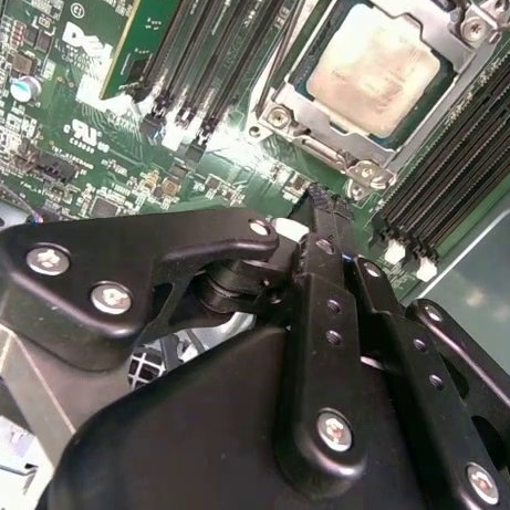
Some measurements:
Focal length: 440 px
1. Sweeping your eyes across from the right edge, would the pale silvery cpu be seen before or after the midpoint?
before
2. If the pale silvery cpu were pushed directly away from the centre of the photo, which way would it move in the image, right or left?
right
